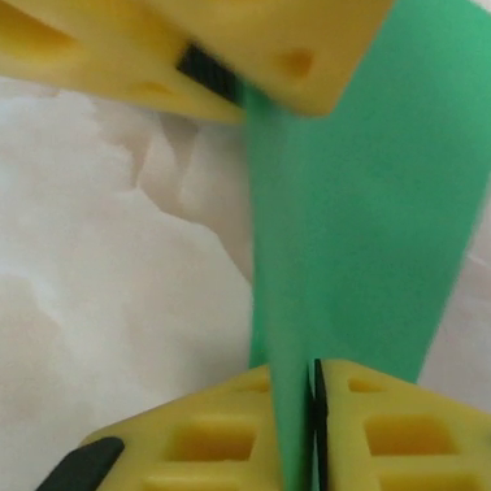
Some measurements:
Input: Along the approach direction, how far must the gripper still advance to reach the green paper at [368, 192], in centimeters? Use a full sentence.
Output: Measured along the approach axis, the fingertips are short of the green paper by 4.4 centimetres.
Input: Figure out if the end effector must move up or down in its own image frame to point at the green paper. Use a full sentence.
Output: To point straight at the green paper, the robot's hand shifts in its camera picture up.
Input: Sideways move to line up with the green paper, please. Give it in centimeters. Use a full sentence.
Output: Lining my fingers up with the green paper takes a sideways move of 1.4 centimetres to the right.
